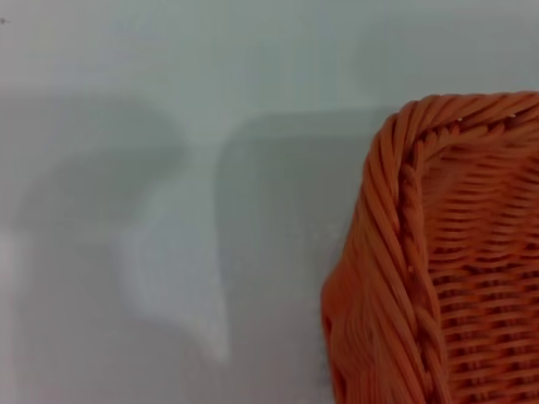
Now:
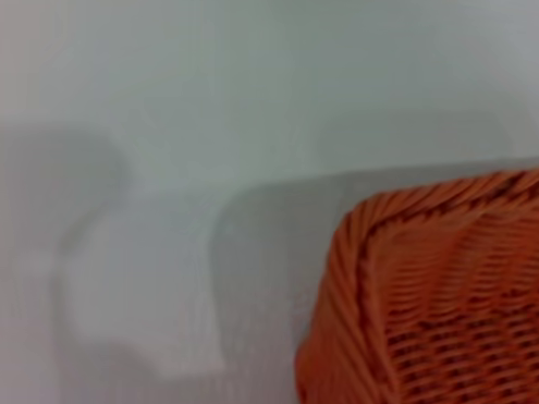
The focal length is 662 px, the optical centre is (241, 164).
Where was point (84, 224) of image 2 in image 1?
[142, 227]
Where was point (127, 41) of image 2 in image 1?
[158, 30]
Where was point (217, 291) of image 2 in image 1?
[284, 275]
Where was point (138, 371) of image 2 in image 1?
[217, 366]
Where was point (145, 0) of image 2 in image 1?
out of view
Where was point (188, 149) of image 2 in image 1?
[235, 134]
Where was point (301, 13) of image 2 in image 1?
out of view
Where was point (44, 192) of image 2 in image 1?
[98, 200]
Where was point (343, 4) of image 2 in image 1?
out of view
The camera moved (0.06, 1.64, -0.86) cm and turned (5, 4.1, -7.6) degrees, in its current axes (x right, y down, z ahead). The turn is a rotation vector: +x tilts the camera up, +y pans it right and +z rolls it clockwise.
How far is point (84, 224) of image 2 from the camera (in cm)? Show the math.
Same point in image 1: (142, 227)
Lens distortion: small
With the camera's turn undone = (142, 227) rotated by (-5, -4.1, 7.6) degrees = (80, 270)
Disparity in y = 270 − 224 = 46 px
Pixels from centre = 270 − 164 = 106 px
Depth = (focal length × move down − pixels from centre × move ahead) / disparity = (662 × 1.64 − 106 × (-0.86)) / 46 = (1085.68 − (-91.16)) / 46 = 1176.84 / 46 = 25.6 cm
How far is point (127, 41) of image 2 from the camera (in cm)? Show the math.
Same point in image 1: (158, 30)
Lens distortion: small
With the camera's turn undone = (158, 30) rotated by (-5, -4.1, 7.6) degrees = (126, 75)
Disparity in y = 75 − 41 = 34 px
Pixels from centre = 75 − 164 = -89 px
Depth = (focal length × move down − pixels from centre × move ahead) / disparity = (662 × 1.64 − (-89) × (-0.86)) / 34 = (1085.68 − 76.54) / 34 = 1009.14 / 34 = 29.7 cm
